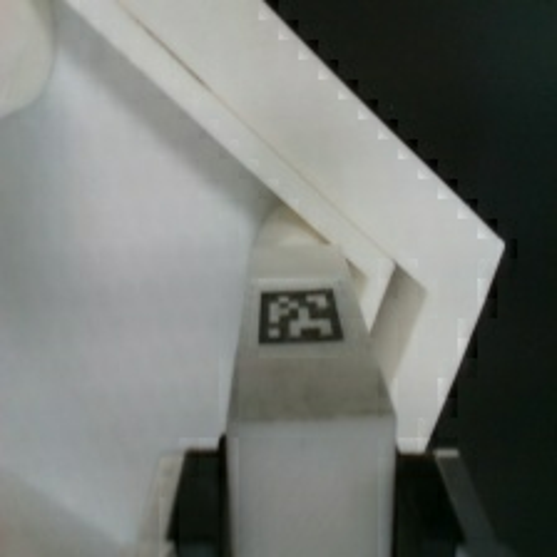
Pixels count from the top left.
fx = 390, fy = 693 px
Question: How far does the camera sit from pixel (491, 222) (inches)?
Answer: approximately 6.5 in

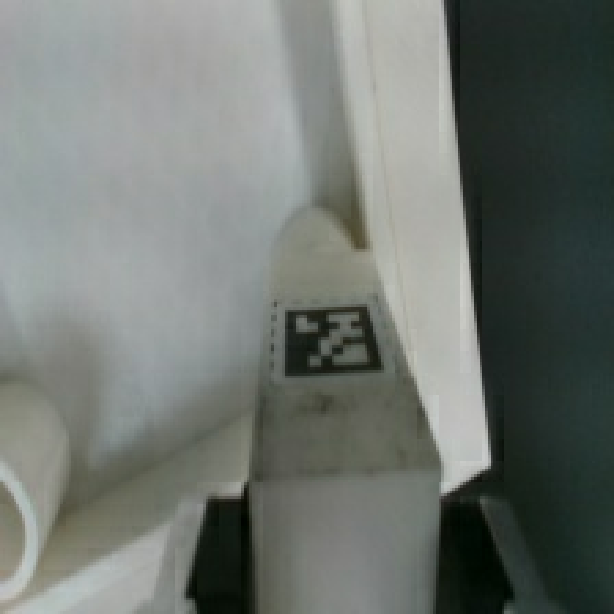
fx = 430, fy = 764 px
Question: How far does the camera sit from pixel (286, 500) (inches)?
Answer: approximately 2.6 in

